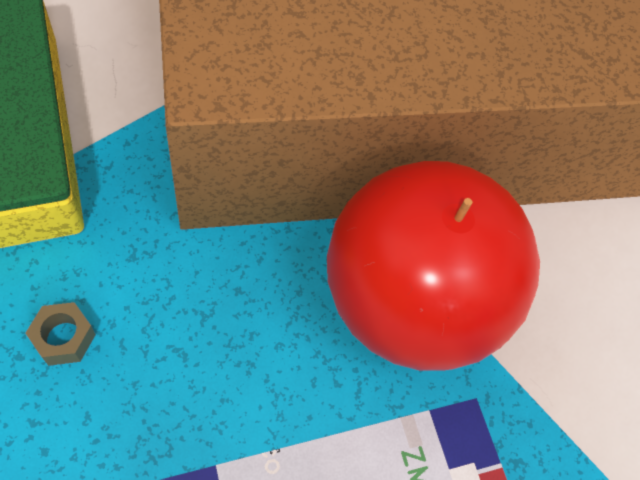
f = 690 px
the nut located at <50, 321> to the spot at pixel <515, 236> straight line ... 17 cm
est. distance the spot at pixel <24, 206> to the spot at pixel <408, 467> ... 17 cm
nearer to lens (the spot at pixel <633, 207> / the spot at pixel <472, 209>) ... The spot at pixel <472, 209>
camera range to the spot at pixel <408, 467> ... 24 cm
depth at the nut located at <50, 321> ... 25 cm
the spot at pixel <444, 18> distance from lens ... 25 cm
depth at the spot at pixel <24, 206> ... 24 cm
